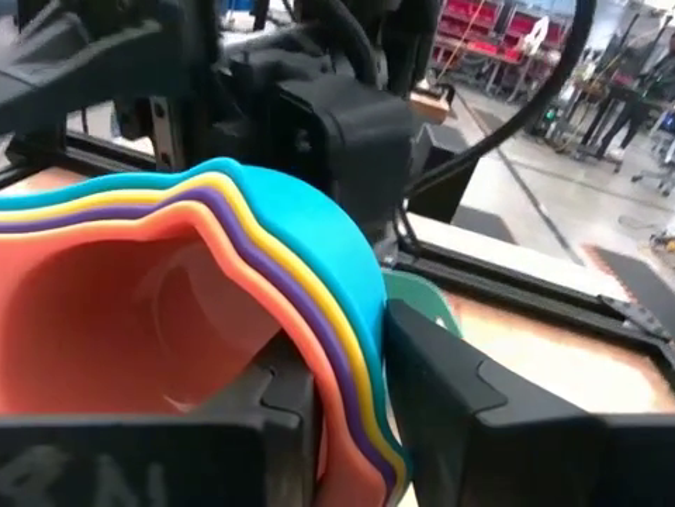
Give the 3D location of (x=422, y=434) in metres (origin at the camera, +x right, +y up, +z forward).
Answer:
(0.015, -0.032, 0.080)

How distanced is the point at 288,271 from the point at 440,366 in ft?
0.10

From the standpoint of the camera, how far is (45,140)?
1.620 ft

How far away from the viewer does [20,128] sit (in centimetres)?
11.8

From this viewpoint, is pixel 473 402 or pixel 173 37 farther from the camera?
pixel 173 37

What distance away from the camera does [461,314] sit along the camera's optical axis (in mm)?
486

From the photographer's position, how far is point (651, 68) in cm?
456.1

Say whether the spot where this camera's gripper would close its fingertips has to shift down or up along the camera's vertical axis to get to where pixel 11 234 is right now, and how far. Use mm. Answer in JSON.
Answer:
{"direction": "up", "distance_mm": 22}

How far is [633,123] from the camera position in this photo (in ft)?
15.73

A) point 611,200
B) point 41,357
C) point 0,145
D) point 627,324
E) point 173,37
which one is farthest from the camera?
point 611,200

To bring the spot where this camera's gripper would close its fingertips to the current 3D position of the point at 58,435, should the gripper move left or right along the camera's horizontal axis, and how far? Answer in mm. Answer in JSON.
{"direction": "left", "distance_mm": 25}

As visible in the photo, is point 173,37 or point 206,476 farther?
point 173,37

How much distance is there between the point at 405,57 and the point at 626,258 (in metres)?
3.73

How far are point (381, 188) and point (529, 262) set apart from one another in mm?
537

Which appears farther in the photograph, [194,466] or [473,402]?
[473,402]

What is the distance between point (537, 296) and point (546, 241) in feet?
9.19

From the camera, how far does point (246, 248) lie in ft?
0.24

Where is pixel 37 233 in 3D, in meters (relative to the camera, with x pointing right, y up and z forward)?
(-0.057, 0.004, 0.082)

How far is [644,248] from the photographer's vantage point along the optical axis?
142.97 inches

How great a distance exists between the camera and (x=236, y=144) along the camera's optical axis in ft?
0.54

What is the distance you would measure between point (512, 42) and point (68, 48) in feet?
16.83

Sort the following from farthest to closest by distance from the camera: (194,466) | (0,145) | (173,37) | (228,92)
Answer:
(0,145), (228,92), (173,37), (194,466)

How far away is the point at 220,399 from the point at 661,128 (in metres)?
5.83

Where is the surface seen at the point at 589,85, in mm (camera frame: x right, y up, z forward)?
(2592, 1731, 4786)

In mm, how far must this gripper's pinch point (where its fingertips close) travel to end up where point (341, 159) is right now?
61

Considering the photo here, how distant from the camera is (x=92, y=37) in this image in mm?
144

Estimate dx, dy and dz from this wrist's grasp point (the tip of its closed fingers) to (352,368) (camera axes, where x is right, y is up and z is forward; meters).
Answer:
(-0.002, -0.001, -0.035)
